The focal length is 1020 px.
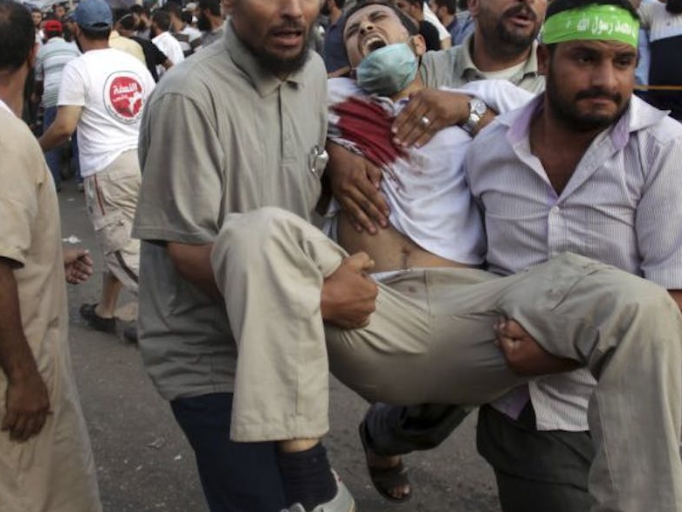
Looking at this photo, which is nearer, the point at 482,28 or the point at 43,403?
the point at 43,403

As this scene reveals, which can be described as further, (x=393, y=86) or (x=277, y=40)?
(x=393, y=86)

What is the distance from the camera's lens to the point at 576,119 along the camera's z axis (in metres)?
2.80

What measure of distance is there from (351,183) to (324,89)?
286 mm

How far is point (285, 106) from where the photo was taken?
286cm

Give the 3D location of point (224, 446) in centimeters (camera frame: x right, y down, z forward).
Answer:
(-30, 50, 272)

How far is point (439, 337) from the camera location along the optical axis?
2.75m

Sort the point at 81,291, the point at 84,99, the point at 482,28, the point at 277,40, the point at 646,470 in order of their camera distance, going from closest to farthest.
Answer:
the point at 646,470 → the point at 277,40 → the point at 482,28 → the point at 84,99 → the point at 81,291

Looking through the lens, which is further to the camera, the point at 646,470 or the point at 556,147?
the point at 556,147

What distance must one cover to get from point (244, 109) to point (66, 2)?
34.1 m

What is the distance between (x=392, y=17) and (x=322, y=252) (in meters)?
1.29

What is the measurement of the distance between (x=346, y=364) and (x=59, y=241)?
1054mm

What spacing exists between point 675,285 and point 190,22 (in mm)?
14585

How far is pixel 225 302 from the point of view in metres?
2.57

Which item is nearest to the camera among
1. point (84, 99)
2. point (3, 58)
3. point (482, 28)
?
point (3, 58)

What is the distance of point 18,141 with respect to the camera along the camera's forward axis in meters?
3.02

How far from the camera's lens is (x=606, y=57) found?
276cm

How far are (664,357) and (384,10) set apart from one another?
1.72 metres

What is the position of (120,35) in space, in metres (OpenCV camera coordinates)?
(-2.34, -2.36, 11.40)

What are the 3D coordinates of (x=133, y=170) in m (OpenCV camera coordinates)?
(-1.26, -0.52, 6.46)

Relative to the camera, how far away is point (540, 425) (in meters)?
2.88

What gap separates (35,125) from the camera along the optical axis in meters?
15.2

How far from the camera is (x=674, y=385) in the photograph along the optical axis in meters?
2.33
